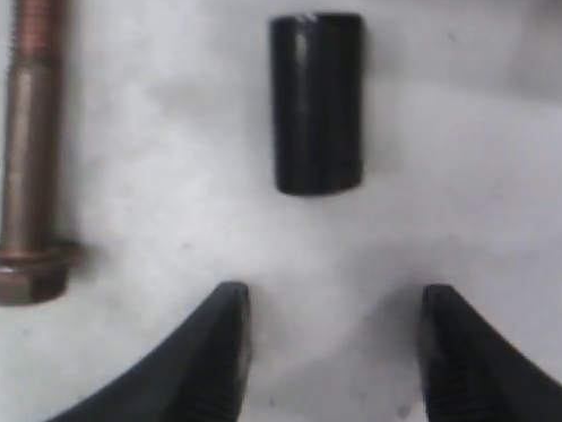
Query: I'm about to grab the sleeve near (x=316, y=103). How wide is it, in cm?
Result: 1.7
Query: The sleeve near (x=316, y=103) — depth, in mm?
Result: 102
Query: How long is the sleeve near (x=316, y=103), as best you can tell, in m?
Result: 0.033
